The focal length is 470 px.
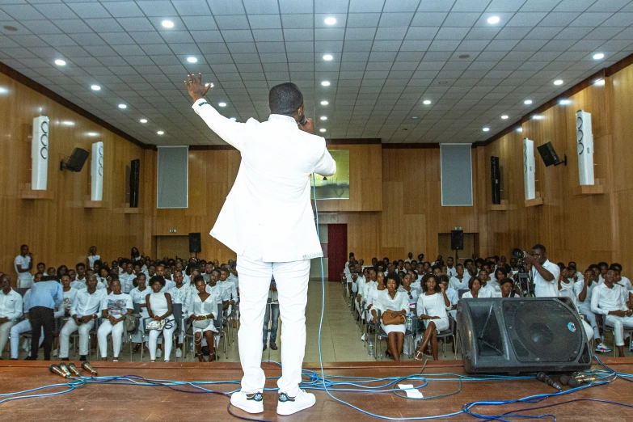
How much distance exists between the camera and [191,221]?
16.7 m

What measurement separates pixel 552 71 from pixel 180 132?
10569mm

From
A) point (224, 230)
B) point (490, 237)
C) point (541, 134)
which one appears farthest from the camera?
point (490, 237)

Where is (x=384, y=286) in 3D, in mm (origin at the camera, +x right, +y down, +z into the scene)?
(998, 1111, 6895)

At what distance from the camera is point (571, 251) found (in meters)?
11.0

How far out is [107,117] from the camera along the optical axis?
13102 millimetres

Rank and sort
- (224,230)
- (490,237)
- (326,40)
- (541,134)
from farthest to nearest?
(490,237), (541,134), (326,40), (224,230)

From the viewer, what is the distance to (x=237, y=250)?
2348 millimetres

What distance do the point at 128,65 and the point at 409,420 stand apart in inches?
358

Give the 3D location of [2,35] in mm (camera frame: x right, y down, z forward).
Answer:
(-5245, -2919, 7824)

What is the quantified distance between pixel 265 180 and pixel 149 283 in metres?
5.08

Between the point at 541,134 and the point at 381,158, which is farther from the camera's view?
the point at 381,158

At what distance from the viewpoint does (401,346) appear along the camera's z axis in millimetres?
6082

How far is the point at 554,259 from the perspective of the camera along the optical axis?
11820mm

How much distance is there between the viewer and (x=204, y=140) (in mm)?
15992

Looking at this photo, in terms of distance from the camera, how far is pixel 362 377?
281 centimetres

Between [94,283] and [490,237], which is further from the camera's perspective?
[490,237]

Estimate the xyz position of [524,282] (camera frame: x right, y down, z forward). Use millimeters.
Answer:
(2164, 745, 4887)

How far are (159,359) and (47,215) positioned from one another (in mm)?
6091

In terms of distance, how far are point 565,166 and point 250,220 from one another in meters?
10.8

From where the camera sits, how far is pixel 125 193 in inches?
596

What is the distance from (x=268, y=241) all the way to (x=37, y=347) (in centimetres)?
504

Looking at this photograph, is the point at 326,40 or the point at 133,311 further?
the point at 326,40
